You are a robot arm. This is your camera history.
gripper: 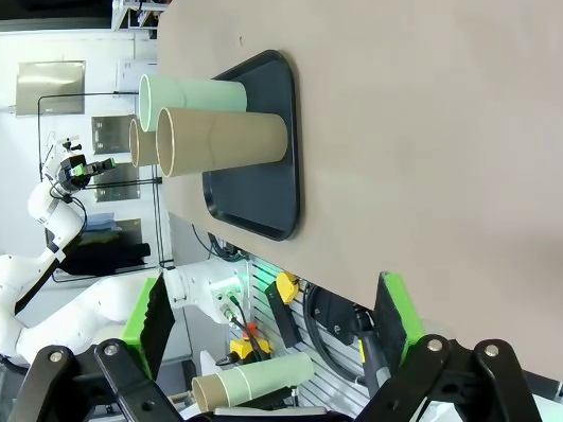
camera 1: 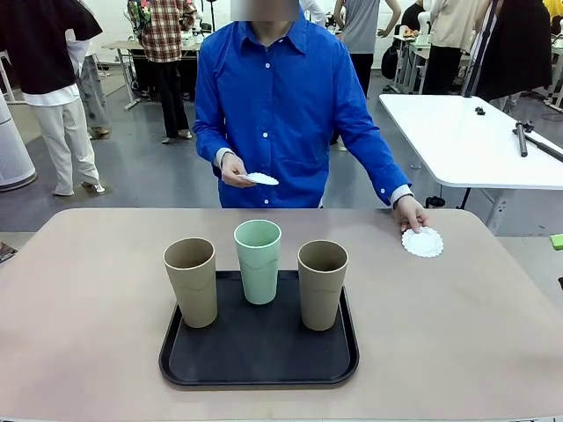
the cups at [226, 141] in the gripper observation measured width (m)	0.07
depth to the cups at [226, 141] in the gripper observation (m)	0.45
